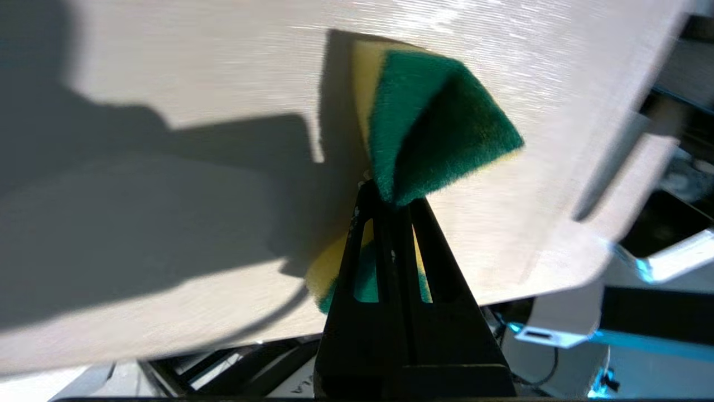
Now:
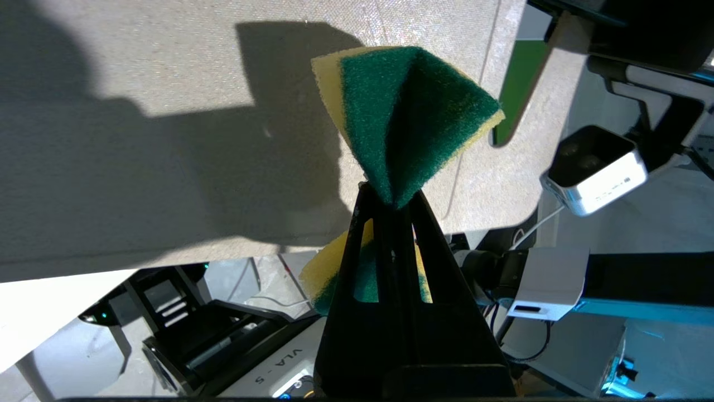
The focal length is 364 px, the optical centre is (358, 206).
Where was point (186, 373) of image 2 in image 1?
[189, 389]
